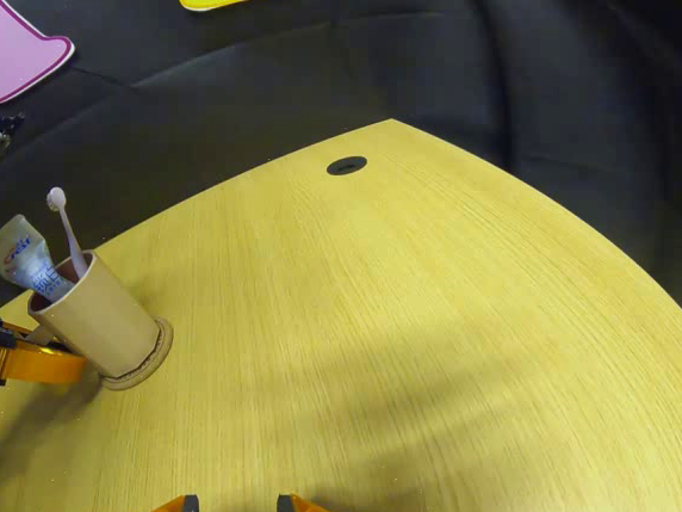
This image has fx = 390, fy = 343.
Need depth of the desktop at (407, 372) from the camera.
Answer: ~226 millimetres
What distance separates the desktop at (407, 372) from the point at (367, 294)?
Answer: ~86 millimetres
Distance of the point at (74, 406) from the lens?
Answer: ~267 millimetres
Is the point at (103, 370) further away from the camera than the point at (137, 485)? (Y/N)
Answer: Y
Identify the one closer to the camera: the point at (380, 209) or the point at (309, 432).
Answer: the point at (309, 432)
